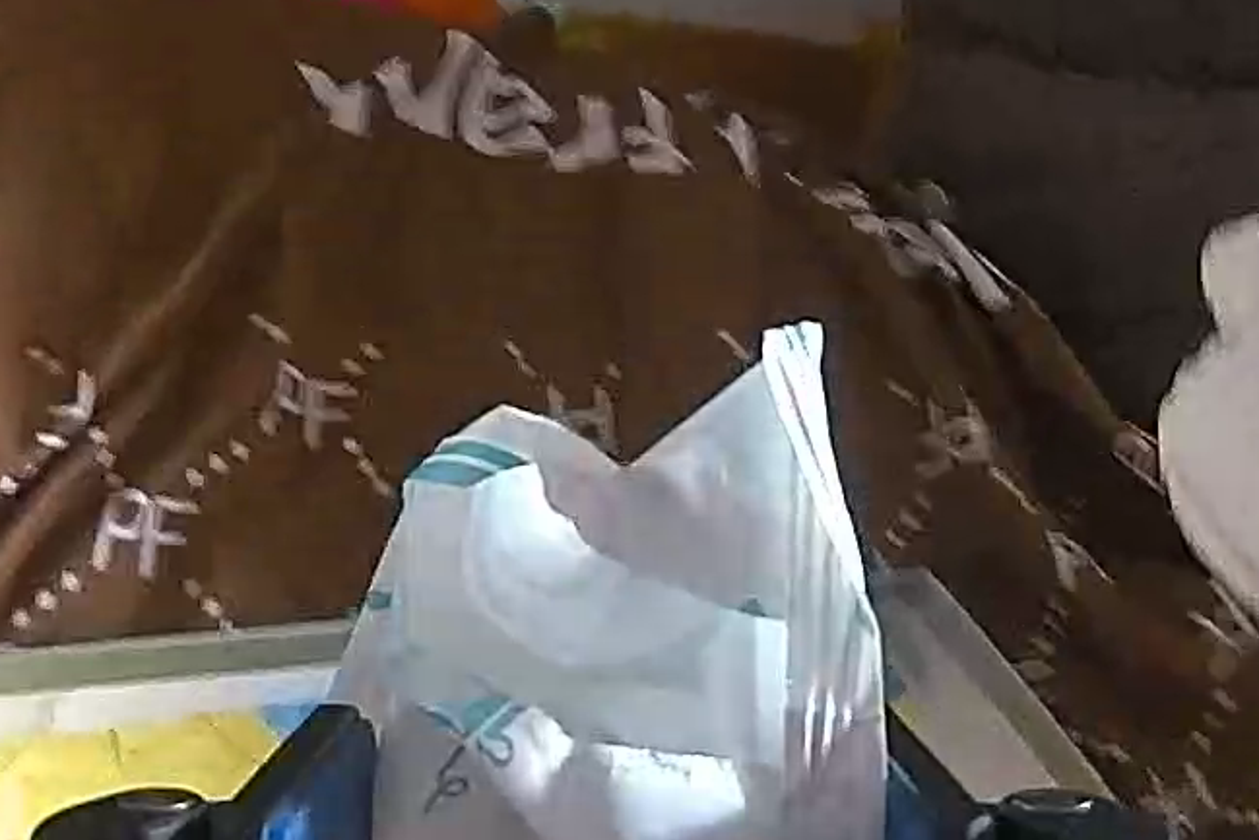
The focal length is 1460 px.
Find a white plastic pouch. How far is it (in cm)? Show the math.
Pixel: (660, 668)
Endpoints: (381, 755), (882, 718)
Apparent size = √((882 - 381)² + (755 - 718)²) = 502 px
Real size ≈ 4.9 cm
Depth = focal length × real size / apparent size = 1460 × 4.9 / 502 = 14.3 cm
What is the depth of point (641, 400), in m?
0.54
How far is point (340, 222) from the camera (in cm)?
53.1
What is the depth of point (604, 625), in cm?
13.6
